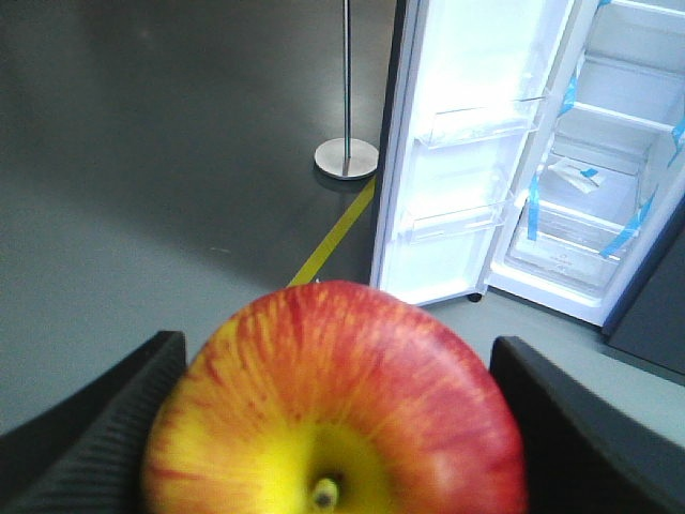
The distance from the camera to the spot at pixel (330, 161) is 2.1 m.
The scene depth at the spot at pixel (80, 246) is 1.8 m.
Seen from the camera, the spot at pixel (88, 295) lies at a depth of 1.6 m.
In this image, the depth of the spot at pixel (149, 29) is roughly 3.0 m.
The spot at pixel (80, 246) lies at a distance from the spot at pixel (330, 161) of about 0.9 m.
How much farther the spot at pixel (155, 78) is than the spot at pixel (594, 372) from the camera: 1.1 m.
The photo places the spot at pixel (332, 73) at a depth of 2.7 m.
